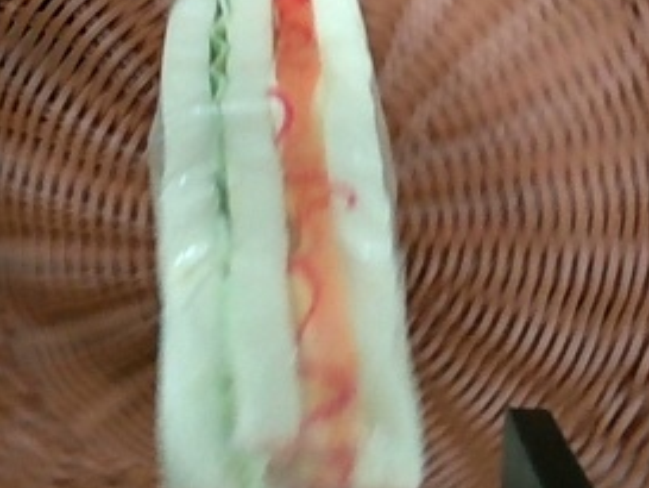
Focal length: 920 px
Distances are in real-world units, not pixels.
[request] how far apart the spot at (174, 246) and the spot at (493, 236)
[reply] It's about 12.0 cm.
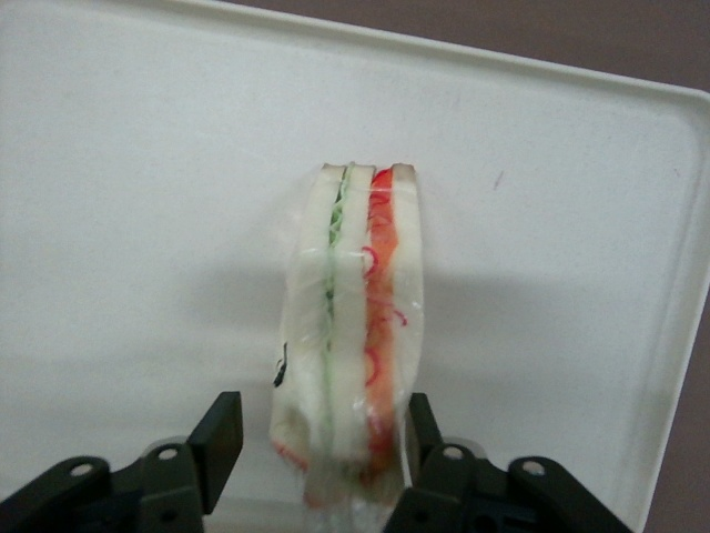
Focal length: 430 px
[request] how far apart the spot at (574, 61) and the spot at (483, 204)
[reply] It's about 8.3 cm.
